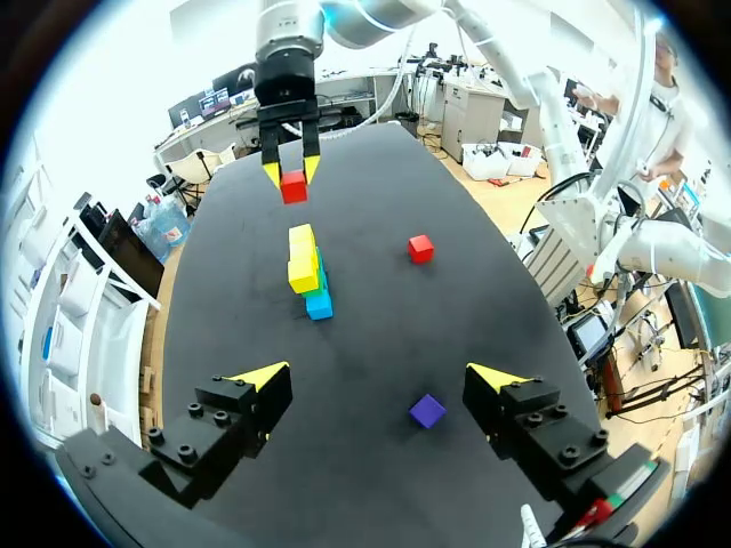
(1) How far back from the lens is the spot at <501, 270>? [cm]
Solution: 37.0 cm.
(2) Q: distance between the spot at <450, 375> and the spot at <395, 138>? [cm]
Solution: 67.8 cm.
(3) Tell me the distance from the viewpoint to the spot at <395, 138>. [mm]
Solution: 659 mm.
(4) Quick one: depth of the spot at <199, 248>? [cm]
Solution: 44.0 cm.
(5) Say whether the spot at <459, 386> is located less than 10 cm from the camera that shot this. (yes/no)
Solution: No.
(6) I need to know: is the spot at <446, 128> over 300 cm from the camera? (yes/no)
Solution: No.
